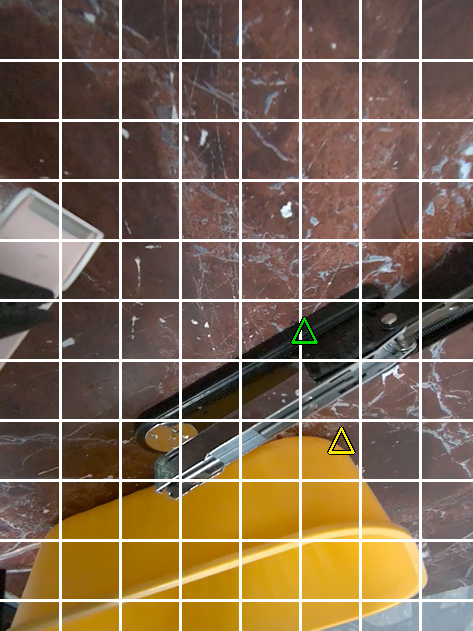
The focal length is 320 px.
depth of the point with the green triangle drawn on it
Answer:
164 mm
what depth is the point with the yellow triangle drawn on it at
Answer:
236 mm
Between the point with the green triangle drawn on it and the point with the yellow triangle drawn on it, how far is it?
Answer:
115 mm
